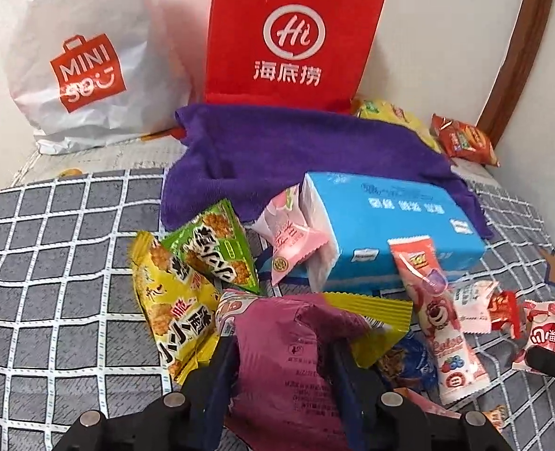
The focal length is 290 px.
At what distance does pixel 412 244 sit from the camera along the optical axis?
185mm

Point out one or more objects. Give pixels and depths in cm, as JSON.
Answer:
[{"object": "purple towel", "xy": [310, 151], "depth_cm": 37.2}, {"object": "crinkled magenta foil snack pouch", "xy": [301, 396], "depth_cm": 8.9}, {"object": "yellow rice-cracker packet", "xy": [173, 301], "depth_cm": 14.6}, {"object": "red paper carrier bag", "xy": [291, 34], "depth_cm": 33.6}]

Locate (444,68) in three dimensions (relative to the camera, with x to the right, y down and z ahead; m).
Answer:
(0.370, -0.376, 0.508)

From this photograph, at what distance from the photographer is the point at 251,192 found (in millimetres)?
241

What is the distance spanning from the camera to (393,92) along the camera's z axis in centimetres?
53.9

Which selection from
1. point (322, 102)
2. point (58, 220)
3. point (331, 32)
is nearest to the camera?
point (58, 220)

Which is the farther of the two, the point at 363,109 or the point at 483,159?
the point at 483,159

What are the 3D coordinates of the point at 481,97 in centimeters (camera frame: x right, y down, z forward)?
(52.6, -36.4, 56.8)

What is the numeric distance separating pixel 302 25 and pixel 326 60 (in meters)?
0.065

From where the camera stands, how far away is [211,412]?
2.61 inches

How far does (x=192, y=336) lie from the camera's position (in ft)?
0.485

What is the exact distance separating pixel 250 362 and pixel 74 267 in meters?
0.183

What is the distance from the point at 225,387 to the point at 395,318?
82mm

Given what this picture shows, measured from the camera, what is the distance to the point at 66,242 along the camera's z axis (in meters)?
0.207

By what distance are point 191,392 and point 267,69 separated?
40.4 centimetres

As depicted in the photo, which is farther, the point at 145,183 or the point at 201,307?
the point at 145,183

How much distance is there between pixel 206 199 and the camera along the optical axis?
231 millimetres

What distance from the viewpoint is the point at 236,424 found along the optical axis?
0.301 ft
